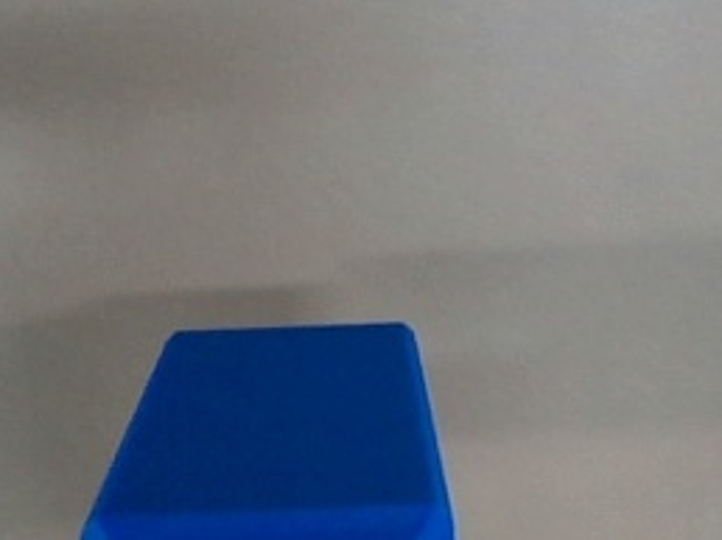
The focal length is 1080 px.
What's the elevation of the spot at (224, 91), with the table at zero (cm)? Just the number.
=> 0.0
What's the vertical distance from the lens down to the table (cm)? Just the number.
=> 23.9
